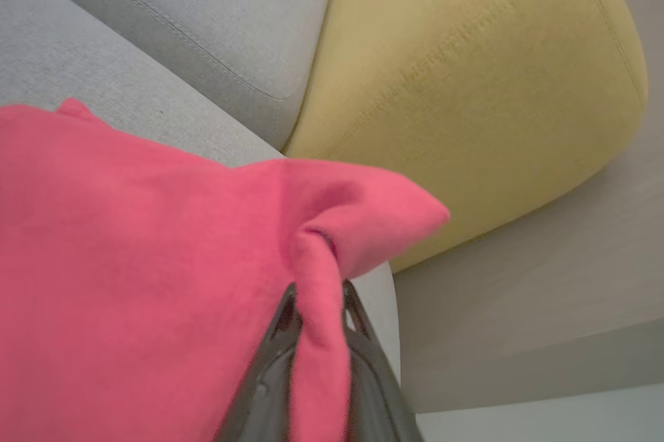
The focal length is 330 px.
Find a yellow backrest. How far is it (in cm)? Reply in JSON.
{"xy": [462, 84], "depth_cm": 34.1}
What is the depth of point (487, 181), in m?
0.423
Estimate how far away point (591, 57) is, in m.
0.317
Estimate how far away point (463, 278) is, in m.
0.519
